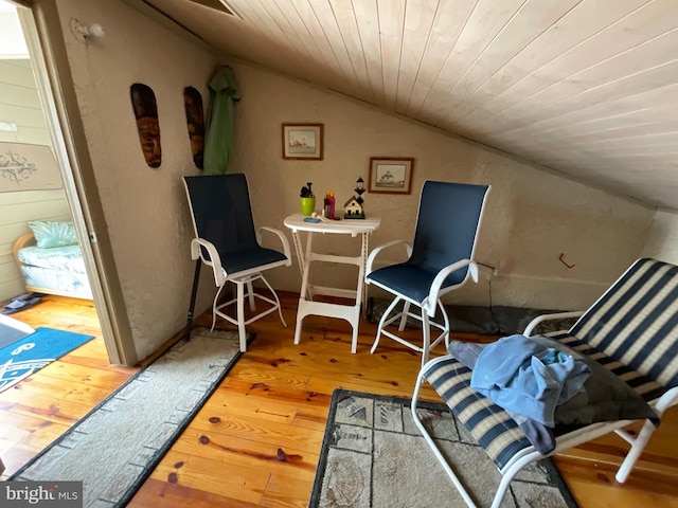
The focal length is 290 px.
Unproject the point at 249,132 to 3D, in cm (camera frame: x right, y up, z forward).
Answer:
(-76, 103, 246)

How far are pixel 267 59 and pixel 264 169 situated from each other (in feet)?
2.70

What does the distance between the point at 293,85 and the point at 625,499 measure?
303 cm

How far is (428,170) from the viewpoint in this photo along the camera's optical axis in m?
2.34

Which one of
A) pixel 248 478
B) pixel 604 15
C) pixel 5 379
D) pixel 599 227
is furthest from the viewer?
pixel 599 227

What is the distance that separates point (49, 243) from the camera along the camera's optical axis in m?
2.66

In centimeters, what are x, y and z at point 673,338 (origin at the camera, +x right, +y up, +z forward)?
(146, -37, 126)

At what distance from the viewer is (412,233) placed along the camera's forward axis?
253cm

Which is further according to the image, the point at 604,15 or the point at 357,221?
the point at 357,221

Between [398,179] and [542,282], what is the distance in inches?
58.7

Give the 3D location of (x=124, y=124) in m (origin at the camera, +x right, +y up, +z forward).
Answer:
(-1.19, 0.72, 1.60)

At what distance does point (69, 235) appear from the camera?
2770 mm

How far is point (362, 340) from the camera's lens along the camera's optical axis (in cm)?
214

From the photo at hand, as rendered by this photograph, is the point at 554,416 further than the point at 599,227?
No

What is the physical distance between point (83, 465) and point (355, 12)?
1.98 metres

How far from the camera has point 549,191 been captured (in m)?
2.22

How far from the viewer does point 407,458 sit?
1288 mm

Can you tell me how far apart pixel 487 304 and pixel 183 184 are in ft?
8.74

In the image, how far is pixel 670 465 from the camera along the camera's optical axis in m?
1.32

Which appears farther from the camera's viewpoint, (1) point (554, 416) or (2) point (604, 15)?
(1) point (554, 416)

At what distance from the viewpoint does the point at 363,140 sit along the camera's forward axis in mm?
2334

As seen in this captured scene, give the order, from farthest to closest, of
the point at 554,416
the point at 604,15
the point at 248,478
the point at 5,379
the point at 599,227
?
the point at 599,227, the point at 5,379, the point at 248,478, the point at 554,416, the point at 604,15

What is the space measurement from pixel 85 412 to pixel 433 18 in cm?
220
